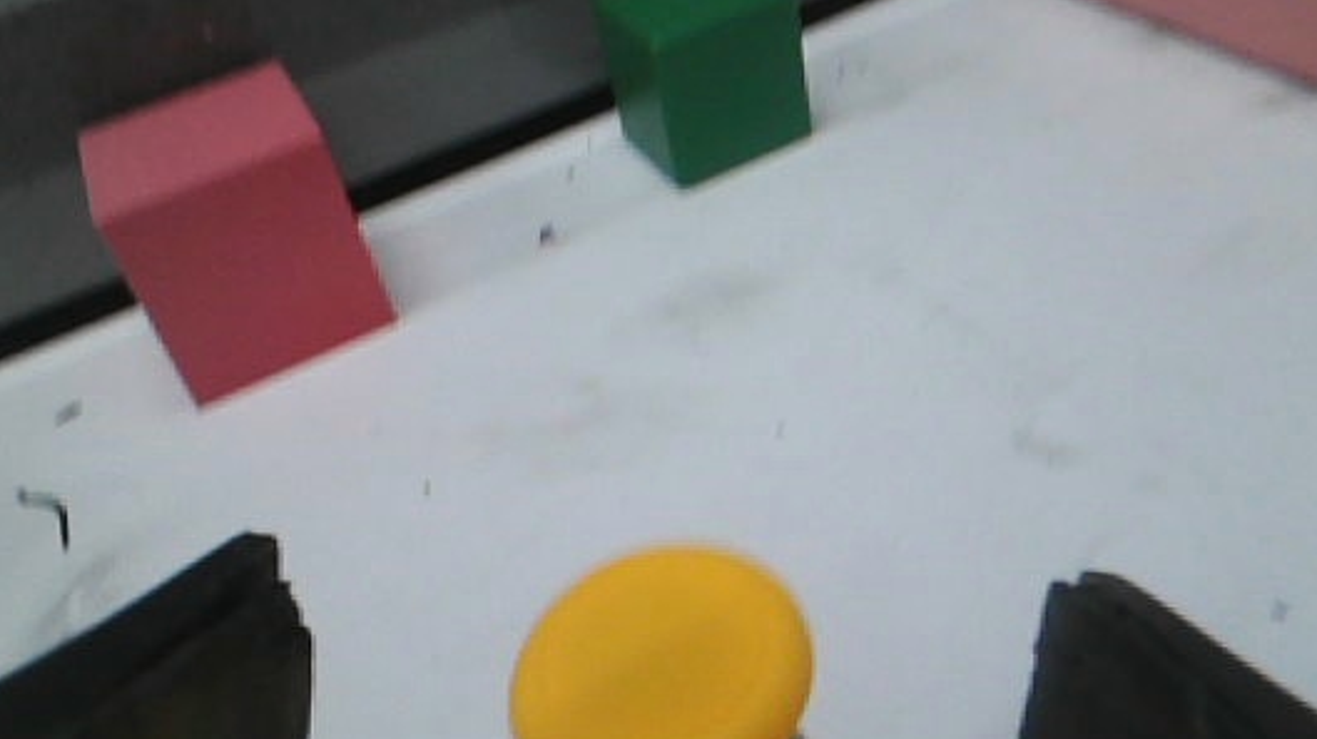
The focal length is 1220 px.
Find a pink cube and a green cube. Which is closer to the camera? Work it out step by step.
Pink cube: at (217, 192), depth ≈ 31.4 cm
Green cube: at (698, 31), depth ≈ 35.6 cm
Compare the depths: 31.4 < 35.6
Closer to the camera: pink cube
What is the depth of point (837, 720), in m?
0.224
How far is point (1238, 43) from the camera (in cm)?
36.6
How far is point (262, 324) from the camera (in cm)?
33.6
